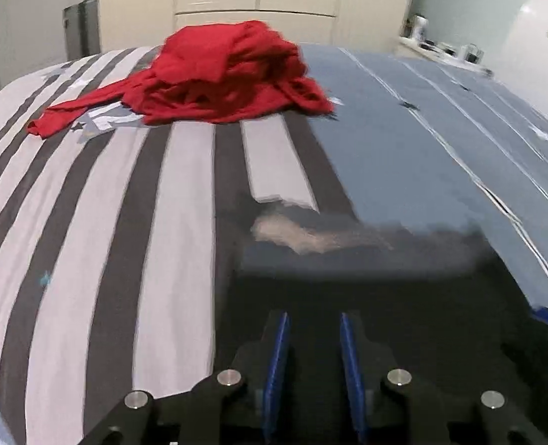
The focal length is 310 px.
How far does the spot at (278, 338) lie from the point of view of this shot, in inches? 3.6 in
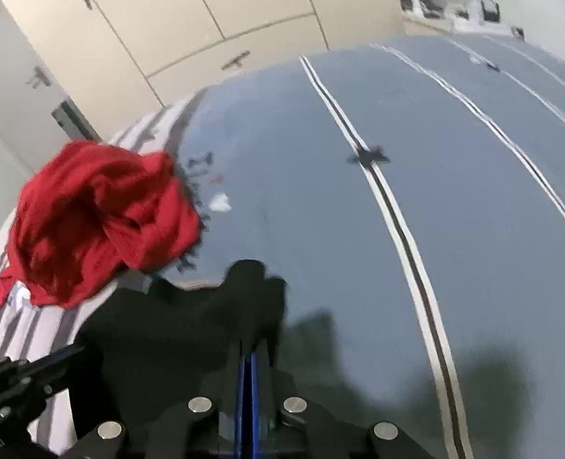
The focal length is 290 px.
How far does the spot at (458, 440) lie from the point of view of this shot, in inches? 4.2 in
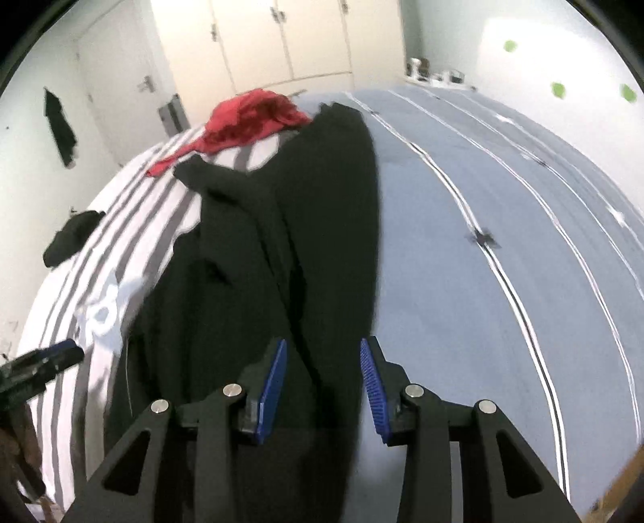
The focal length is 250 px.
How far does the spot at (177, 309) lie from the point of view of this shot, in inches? 8.6 in
